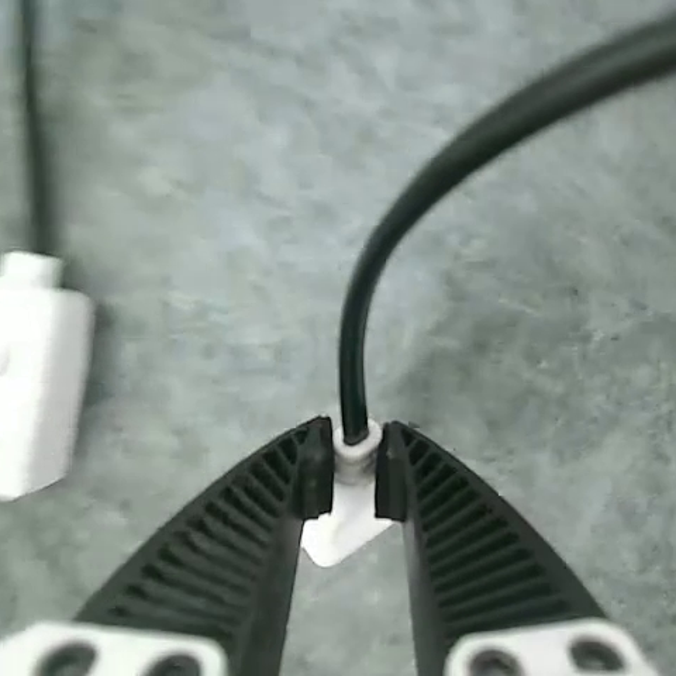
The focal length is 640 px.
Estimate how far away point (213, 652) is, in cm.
7.1
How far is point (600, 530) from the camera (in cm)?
17.4
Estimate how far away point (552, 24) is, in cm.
15.8
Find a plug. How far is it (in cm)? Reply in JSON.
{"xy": [11, 331], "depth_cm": 15.8}
